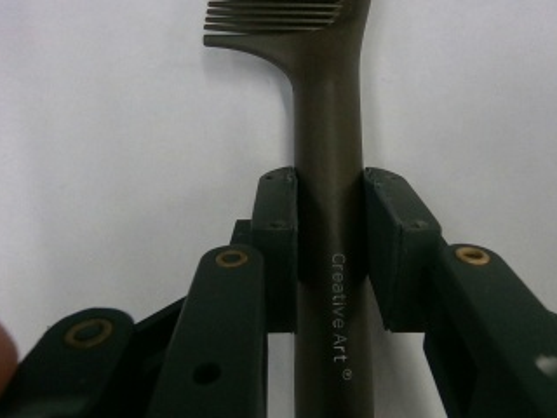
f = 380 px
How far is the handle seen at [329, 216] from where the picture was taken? 8.8 cm.
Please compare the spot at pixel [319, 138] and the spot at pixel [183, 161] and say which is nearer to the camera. The spot at pixel [319, 138].
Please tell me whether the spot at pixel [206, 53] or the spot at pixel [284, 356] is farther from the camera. The spot at pixel [206, 53].
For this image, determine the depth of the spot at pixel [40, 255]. 11.3 cm.
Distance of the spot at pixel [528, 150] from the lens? 11.1 cm.
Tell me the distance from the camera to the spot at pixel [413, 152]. 11.2 cm.
